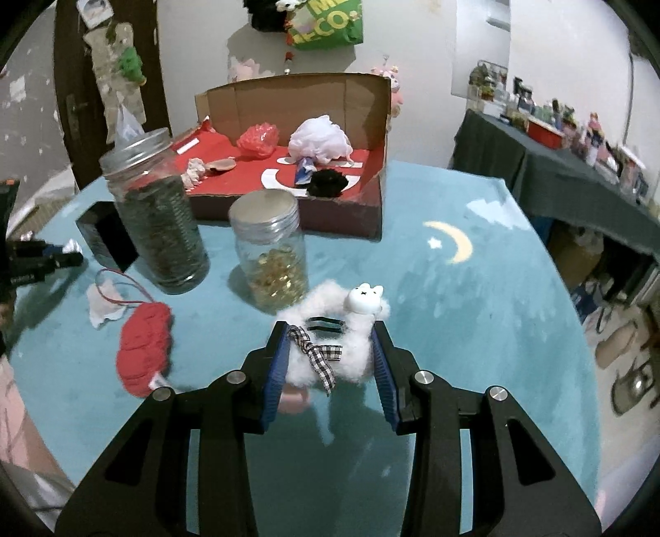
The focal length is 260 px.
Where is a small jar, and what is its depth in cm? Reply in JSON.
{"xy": [264, 219], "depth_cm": 12.4}
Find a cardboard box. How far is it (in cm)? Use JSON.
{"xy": [356, 101], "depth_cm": 34.7}
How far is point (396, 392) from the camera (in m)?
0.071
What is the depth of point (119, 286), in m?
0.187
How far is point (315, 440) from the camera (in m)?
0.110
